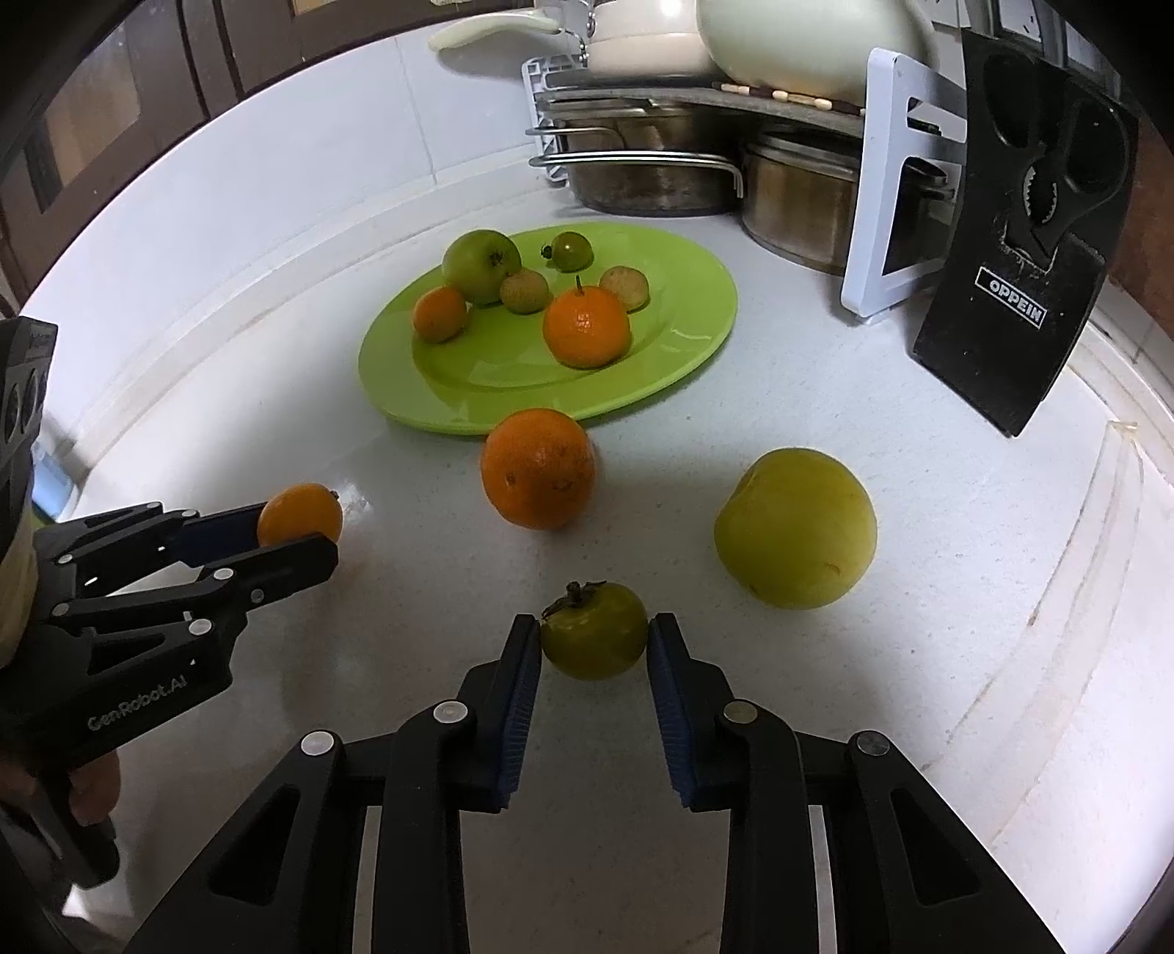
Were the wrist camera rolled upside down about its lens axis, would the round orange near (299, 511) show up to the left or right of the green apple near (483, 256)?
=> right
Sliding the round orange near (299, 511) straight sideways in the image until it meets the bright orange near (536, 459), which direction would it travel: left or right?
=> right
